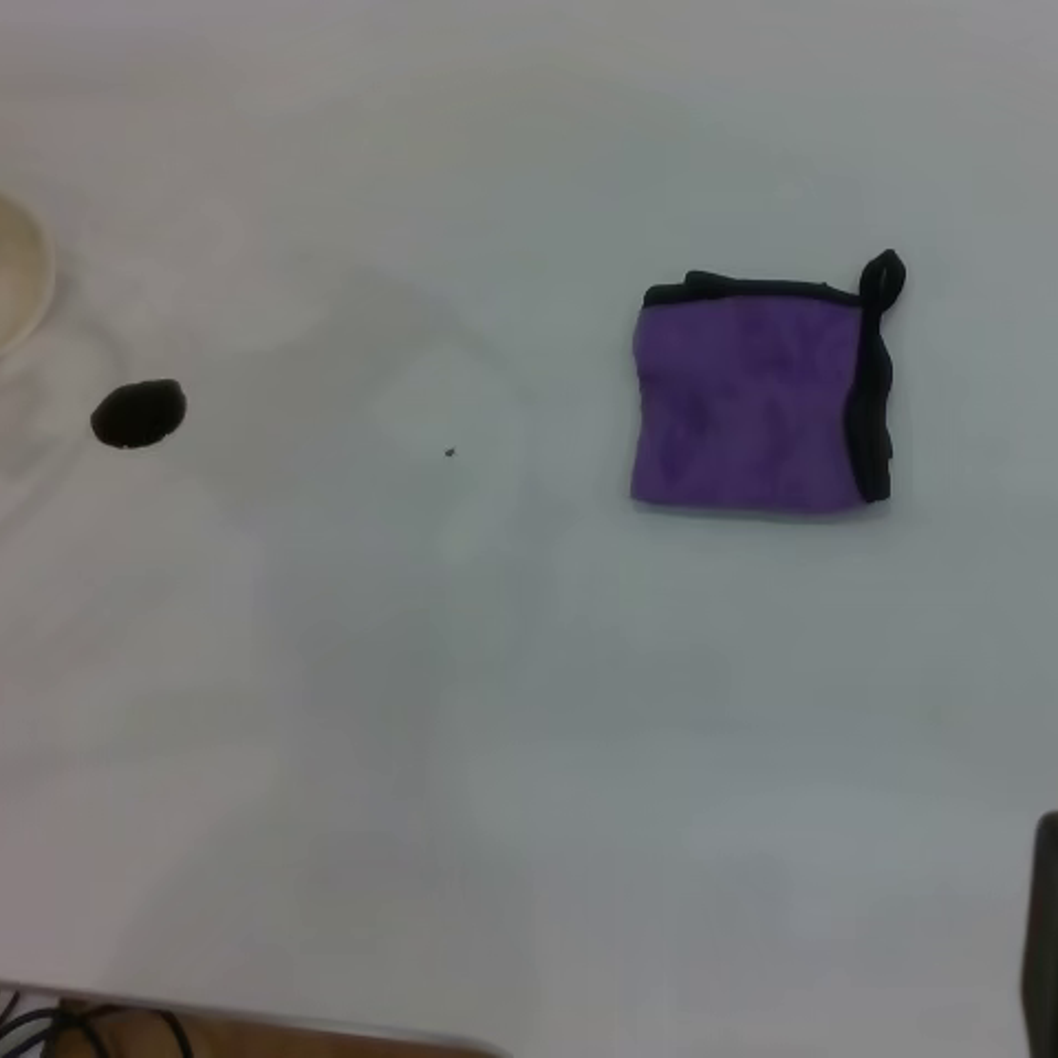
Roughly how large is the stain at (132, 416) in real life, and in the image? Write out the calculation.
True size ≈ 4.4 cm
Edges: (91, 423), (186, 407)
Apparent size = √((186 − 91)² + (423 − 407)²) = 96 px
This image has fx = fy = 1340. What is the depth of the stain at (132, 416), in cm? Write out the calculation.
Distance from the camera = focal length × true size ÷ apparent size = 1340 × 4.4 ÷ 96 = 61.4 cm
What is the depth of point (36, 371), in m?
0.643
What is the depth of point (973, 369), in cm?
59.3
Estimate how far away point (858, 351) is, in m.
0.589
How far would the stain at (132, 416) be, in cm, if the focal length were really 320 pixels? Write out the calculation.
Distance from the camera = focal length × true size ÷ apparent size = 320 × 4.4 ÷ 96 = 14.7 cm
